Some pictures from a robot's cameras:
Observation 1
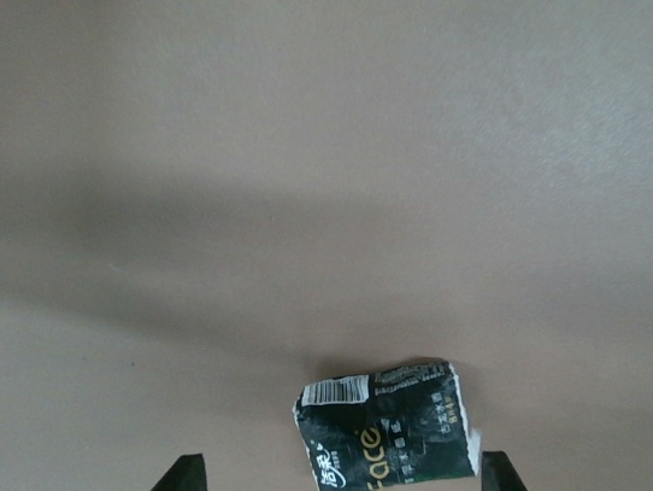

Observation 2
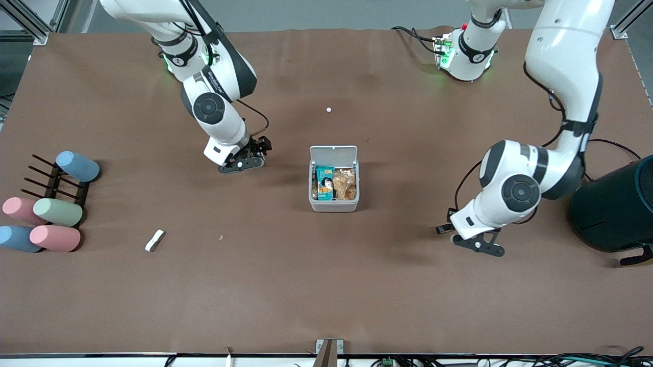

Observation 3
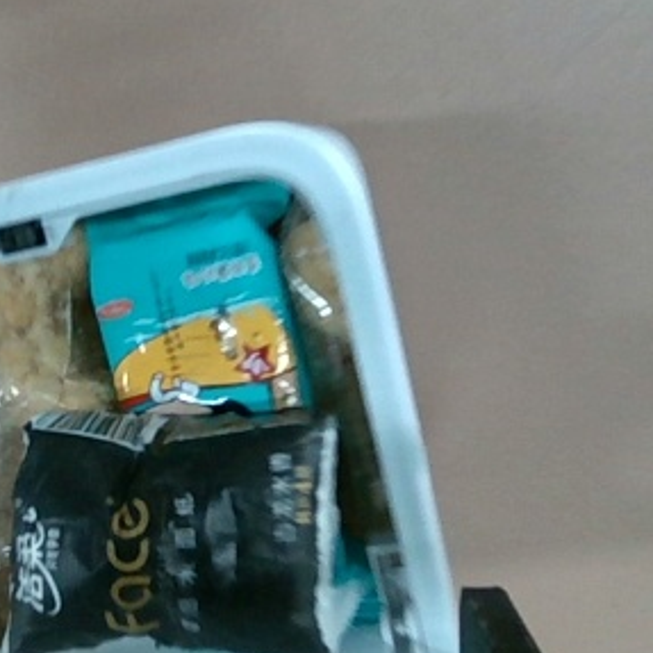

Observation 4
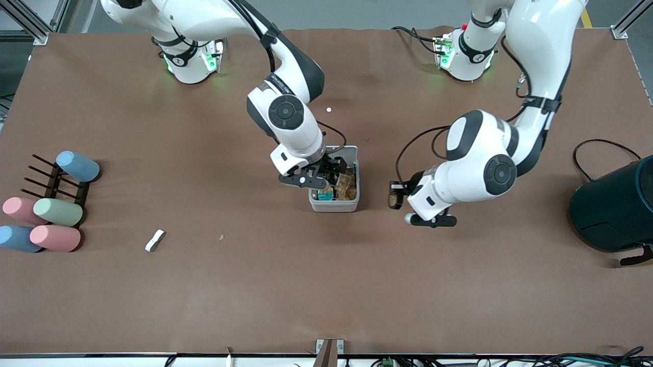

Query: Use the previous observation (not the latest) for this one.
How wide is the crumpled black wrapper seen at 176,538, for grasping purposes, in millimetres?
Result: 52 millimeters
